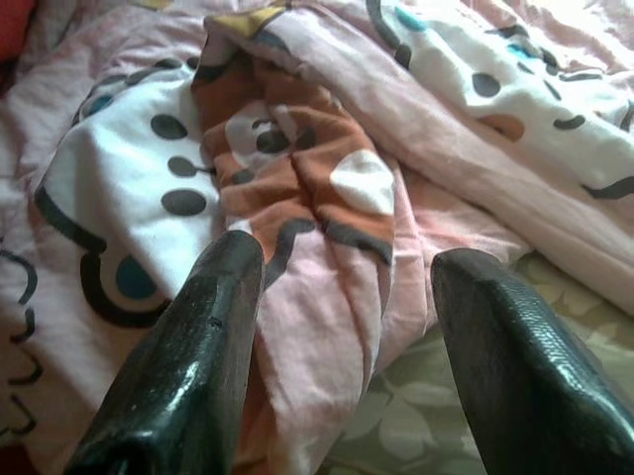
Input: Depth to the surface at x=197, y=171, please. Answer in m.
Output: Approximately 0.234 m.
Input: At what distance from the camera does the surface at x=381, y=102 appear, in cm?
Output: Approximately 23.2 cm.
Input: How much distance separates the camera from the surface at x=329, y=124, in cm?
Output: Approximately 21.6 cm.
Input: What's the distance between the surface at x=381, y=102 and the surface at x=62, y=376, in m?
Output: Approximately 0.227 m.
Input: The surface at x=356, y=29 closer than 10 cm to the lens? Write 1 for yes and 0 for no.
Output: 0
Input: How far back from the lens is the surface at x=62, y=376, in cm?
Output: Approximately 20.3 cm.
